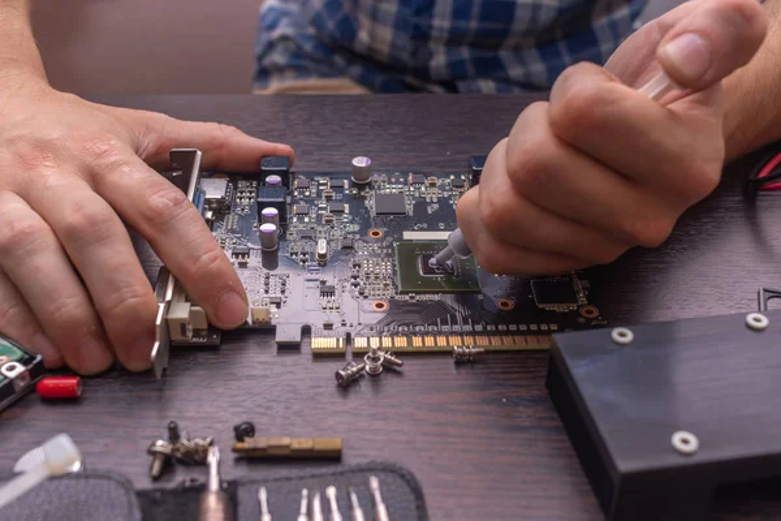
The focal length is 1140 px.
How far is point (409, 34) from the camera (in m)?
0.55
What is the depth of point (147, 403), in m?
0.37
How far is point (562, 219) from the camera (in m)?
0.38
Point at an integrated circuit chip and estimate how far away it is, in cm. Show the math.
Pixel: (432, 276)
Edges: (396, 259), (479, 283)
Span in pixels = √((479 - 396)² + (283 - 259)²) = 86 px
Actual span ≈ 3.2 cm
Depth = focal length · actual span / span in pixels = 1140 · 3.2 / 86 = 42.4 cm
